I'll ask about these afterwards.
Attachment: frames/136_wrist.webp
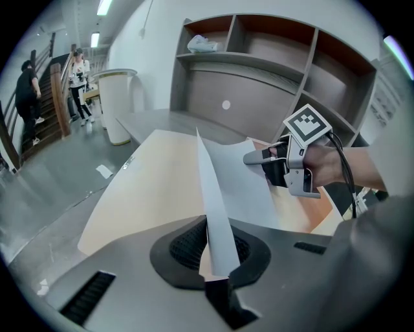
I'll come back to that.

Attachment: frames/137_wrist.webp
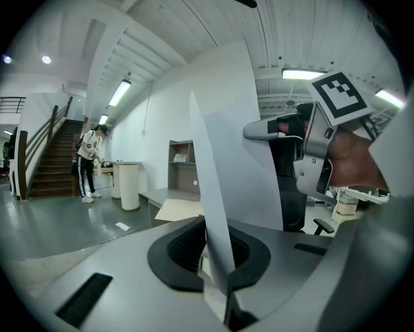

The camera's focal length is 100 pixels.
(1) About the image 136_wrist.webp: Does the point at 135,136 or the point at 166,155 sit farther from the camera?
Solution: Looks like the point at 135,136.
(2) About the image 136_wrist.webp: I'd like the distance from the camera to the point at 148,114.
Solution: 461 mm.
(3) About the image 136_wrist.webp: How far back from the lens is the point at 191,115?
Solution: 562 mm from the camera.
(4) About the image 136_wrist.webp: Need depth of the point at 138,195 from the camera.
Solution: Somewhere near 127 mm.
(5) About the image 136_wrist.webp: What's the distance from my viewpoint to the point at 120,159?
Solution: Depth: 729 mm.
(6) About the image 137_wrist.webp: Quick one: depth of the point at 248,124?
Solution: Depth: 154 mm.
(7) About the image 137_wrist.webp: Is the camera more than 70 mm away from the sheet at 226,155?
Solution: yes
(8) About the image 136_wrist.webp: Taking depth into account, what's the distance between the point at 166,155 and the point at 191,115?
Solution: roughly 455 mm
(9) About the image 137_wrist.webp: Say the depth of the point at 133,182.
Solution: Approximately 1316 mm.
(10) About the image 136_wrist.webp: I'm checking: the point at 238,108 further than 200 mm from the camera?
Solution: yes
